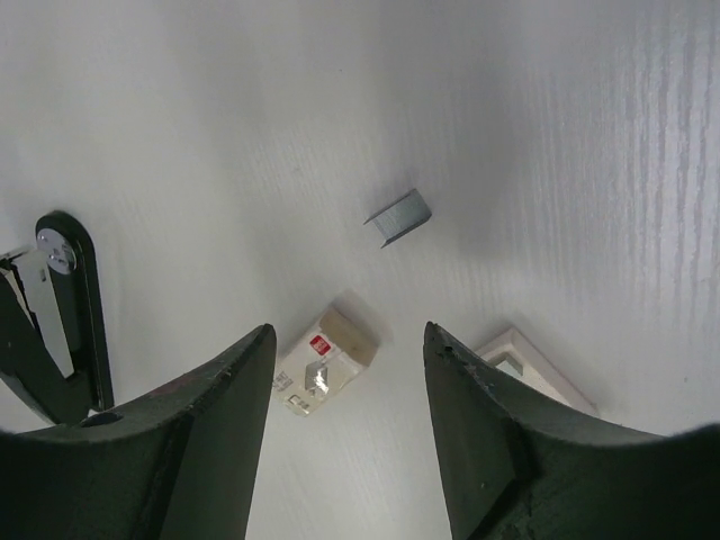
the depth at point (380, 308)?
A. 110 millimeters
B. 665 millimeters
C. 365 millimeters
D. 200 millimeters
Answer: D
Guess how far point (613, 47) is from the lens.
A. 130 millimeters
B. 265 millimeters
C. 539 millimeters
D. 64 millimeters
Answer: A
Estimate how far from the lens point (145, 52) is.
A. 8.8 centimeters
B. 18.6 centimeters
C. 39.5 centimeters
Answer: B
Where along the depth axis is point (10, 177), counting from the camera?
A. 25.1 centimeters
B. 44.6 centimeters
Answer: A
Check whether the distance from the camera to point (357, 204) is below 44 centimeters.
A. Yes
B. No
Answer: A
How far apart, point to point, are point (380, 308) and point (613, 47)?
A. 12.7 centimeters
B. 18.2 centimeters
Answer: A
